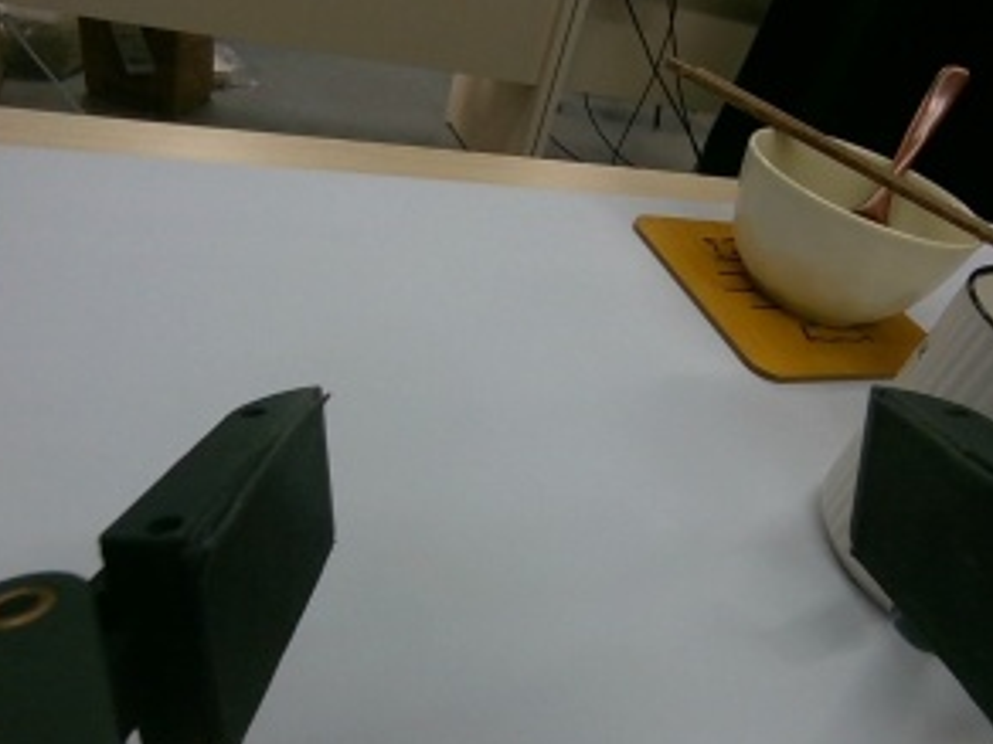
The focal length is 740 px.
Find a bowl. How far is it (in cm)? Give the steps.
Pixel: (841, 266)
Edges: (738, 196), (923, 296)
Size in pixels = sqrt((923 - 738)^2 + (296 - 196)^2) = 210 px
Actual size: about 9.9 cm
Depth = focal length * actual size / size in pixels = 740 * 9.9 / 210 = 34.9 cm
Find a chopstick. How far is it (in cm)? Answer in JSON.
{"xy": [828, 147], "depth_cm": 37.7}
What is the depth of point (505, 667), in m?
0.188
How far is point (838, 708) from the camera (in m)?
0.206
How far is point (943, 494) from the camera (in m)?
0.083
